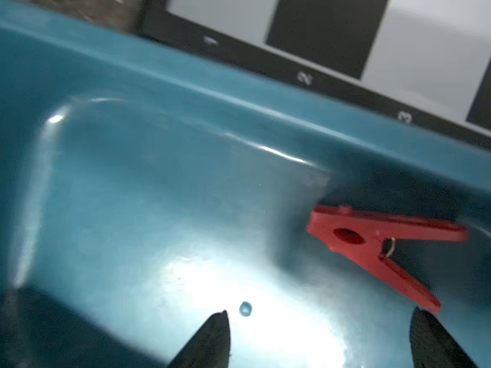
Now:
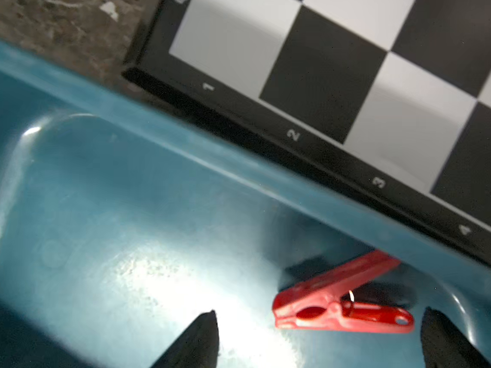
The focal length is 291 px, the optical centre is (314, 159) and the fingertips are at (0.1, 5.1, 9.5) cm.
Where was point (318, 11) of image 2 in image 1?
out of view
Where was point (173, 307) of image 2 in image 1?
[204, 286]
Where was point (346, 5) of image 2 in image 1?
out of view
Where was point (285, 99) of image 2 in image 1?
[292, 40]
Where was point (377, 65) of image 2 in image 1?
out of view
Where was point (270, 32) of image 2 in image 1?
out of view
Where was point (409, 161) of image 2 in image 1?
[438, 89]
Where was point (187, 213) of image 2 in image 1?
[210, 188]
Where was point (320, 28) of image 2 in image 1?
out of view
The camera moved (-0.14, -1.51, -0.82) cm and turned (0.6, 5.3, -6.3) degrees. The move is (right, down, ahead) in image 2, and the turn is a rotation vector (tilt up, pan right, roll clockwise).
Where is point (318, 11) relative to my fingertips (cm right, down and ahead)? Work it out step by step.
Match in image 1: out of view, so can't triangulate
Estimated depth ≈ 9.3 cm
Right of the camera ≈ 0.1 cm
Down from the camera ≈ -4.4 cm
From the fingertips = (right, down, depth) − fingertips = (0.1, -4.4, 9.3) − (0.1, 5.1, 9.5) = (0.0, -9.5, -0.2) cm
If I closed now, would that point be between the fingertips? no
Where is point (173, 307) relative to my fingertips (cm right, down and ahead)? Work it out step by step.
Match in image 1: (204, 286)
Lens distortion: small
Without the rotation = (204, 286) rotated by (-0.6, -5.3, 6.3) degrees = (157, 280)
Disparity in y = 280 − 307 = -27 px
Pixels from centre = 280 − 159 = 121 px
Depth = (focal length × move down − pixels from centre × move ahead) / disparity = (291 × (-1.51) − 121 × (-0.82)) / (-27) = (-439.41 − (-99.22)) / (-27) = -340.19 / (-27) = 12.6 cm
Right of the camera ≈ -6.1 cm
Down from the camera ≈ 6.0 cm
From the fingertips = (right, down, depth) − fingertips = (-6.1, 6.0, 12.6) − (0.1, 5.1, 9.5) = (-6.2, 0.9, 3.1) cm
If I closed now, would that point be between the fingertips? no
